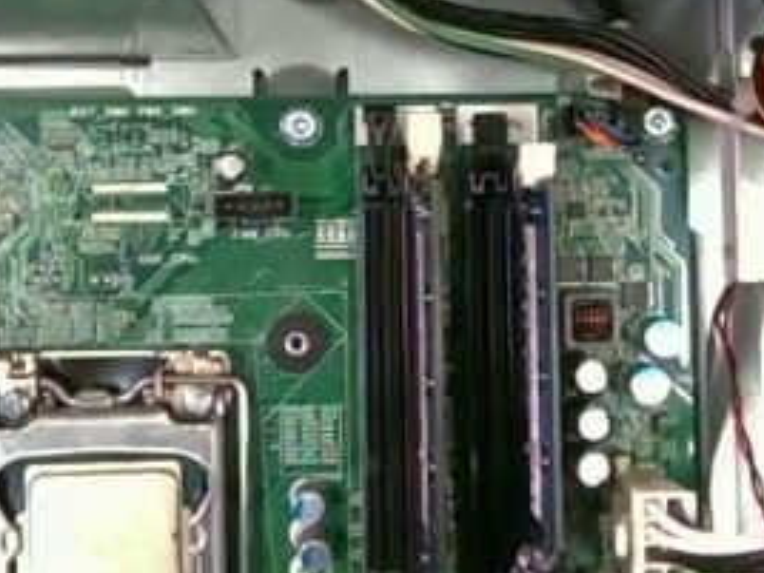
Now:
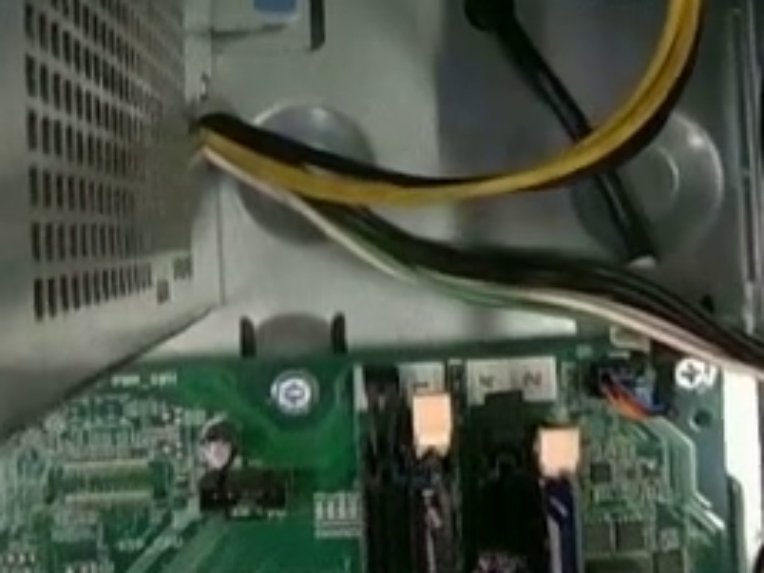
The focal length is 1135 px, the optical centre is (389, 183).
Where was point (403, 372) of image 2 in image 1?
[399, 109]
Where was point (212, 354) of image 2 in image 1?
[228, 96]
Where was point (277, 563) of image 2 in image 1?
[281, 280]
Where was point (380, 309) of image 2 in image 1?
[380, 67]
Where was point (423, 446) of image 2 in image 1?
[416, 158]
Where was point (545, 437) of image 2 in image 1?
[526, 153]
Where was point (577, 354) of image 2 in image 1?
[556, 103]
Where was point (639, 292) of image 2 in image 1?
[614, 43]
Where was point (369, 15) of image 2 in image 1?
out of view
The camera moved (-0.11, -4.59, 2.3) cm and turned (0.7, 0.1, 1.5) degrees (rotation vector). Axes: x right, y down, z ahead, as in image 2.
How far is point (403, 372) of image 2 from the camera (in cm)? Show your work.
Match in image 1: (399, 109)
Lens distortion: small
Corrected for the turn = (399, 109) rotated by (-0.7, -0.1, -1.5) degrees = (395, 123)
Shift in y = 123 − 372 = -249 px
Pixels from centre = 123 − 183 = -60 px
Depth = (focal length × move down − pixels from centre × move ahead) ÷ shift = (1135 × (-4.59) − (-60) × 2.3) ÷ (-249) = (-5209.65 − (-138)) ÷ (-249) = -5071.65 ÷ (-249) = 20.4 cm
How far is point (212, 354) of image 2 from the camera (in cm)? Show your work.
Match in image 1: (228, 96)
Lens distortion: small
Corrected for the turn = (228, 96) rotated by (-0.7, -0.1, -1.5) degrees = (224, 114)
Shift in y = 114 − 354 = -240 px
Pixels from centre = 114 − 183 = -69 px
Depth = (focal length × move down − pixels from centre × move ahead) ÷ shift = (1135 × (-4.59) − (-69) × 2.3) ÷ (-240) = (-5209.65 − (-158.7)) ÷ (-240) = -5050.95 ÷ (-240) = 21.0 cm
